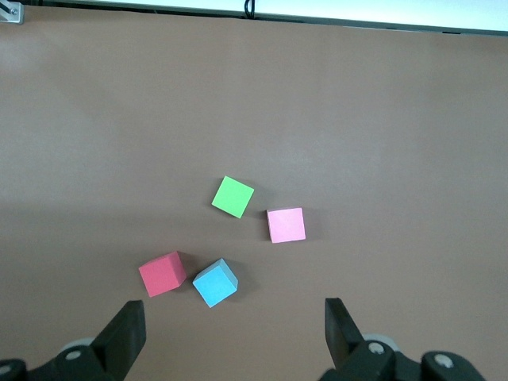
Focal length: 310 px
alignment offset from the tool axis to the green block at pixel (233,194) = Left: 2.6 cm and up: 0.7 cm
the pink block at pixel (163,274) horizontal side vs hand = Left
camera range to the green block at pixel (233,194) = 56.5 cm
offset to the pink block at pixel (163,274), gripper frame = Left: 15.7 cm, down: 13.9 cm and forward: 39.1 cm
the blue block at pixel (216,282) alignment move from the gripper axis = Left: 5.8 cm and down: 15.2 cm
